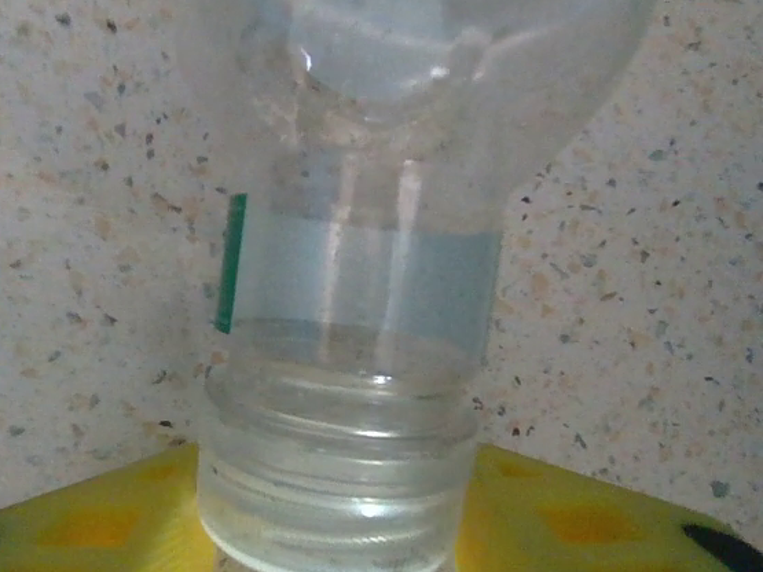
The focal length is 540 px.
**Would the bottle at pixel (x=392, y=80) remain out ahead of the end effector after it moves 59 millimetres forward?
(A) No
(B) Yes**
(A)

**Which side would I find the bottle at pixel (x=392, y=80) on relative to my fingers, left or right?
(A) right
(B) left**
(A)

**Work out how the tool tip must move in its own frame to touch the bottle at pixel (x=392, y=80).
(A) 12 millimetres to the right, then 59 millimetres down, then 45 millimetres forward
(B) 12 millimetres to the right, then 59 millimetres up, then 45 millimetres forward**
(B)

